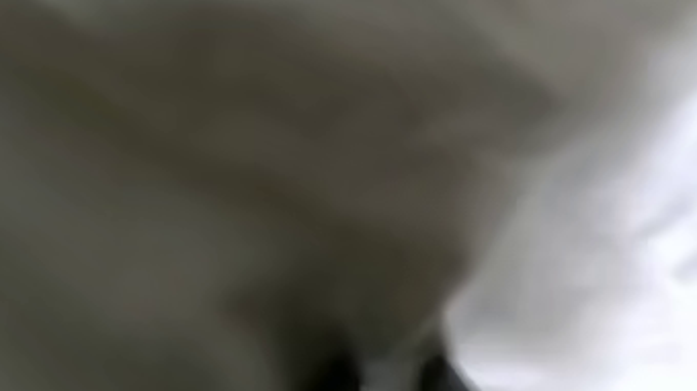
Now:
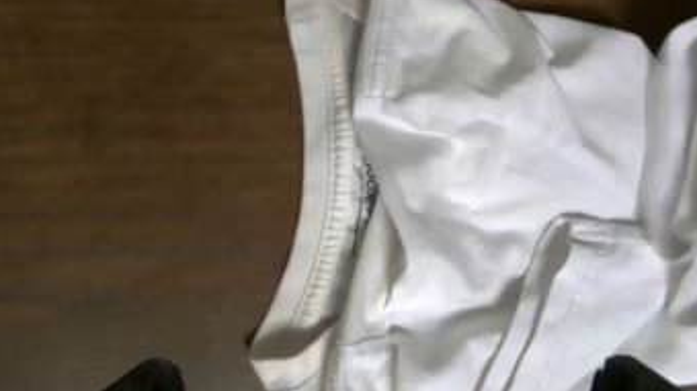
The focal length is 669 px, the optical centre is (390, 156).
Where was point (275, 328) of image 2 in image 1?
out of view
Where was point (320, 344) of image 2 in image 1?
out of view
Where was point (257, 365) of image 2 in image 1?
out of view
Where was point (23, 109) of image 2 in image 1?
out of view
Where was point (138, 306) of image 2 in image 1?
out of view
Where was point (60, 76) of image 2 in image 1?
out of view
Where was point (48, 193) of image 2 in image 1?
out of view
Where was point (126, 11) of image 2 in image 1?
out of view
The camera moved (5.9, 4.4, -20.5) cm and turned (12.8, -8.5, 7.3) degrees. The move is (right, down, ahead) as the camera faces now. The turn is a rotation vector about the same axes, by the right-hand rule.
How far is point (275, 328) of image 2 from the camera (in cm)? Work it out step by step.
In image 1: out of view, so can't triangulate
Depth by eye ≈ 29.2 cm
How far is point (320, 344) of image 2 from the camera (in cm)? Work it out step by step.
In image 1: out of view, so can't triangulate
Depth by eye ≈ 29.0 cm
